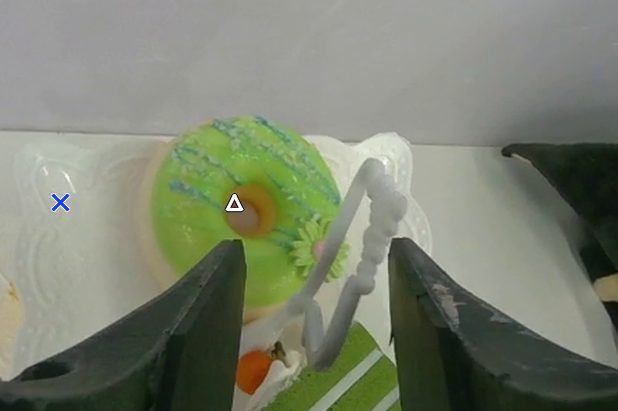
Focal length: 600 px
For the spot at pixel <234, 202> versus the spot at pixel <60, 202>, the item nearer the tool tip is the spot at pixel <234, 202>.
